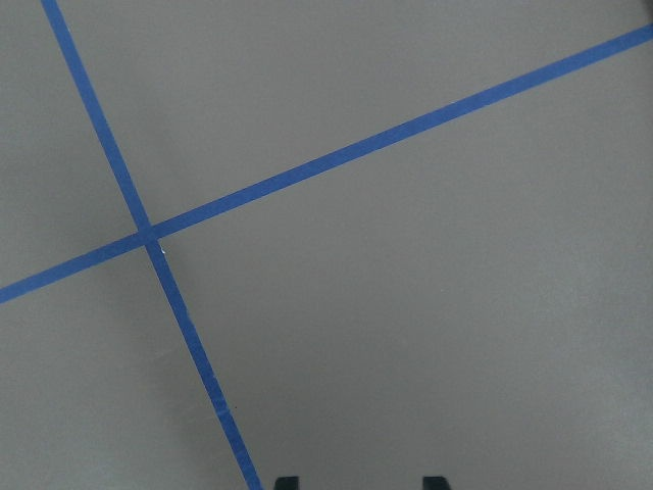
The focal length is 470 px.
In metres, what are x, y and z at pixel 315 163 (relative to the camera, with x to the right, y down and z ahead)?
(-0.007, -0.058, 0.328)

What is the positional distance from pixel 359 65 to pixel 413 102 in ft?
0.145

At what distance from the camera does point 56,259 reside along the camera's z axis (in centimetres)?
33.9

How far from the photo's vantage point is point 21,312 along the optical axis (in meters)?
0.343

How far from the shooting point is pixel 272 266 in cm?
33.5

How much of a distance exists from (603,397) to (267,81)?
32.3 cm

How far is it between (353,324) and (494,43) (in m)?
0.214

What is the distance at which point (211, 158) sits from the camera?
329 millimetres

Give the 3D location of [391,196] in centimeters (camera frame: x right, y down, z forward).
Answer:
(4.5, -3.5, 32.8)

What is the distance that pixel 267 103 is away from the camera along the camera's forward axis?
1.066 ft

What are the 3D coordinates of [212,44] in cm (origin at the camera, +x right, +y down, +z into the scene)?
(-7.8, -13.8, 32.3)

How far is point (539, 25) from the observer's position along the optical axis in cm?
31.5

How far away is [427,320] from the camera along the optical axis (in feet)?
1.097

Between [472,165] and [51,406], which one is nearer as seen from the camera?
[472,165]

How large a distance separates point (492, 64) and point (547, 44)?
39 millimetres

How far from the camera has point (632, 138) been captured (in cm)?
31.9

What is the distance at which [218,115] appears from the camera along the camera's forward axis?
1.072 ft

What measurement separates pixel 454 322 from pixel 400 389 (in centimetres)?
6.2

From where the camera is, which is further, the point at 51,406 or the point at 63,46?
the point at 51,406

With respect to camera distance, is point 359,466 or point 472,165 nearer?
point 472,165

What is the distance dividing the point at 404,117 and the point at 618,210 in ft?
0.524
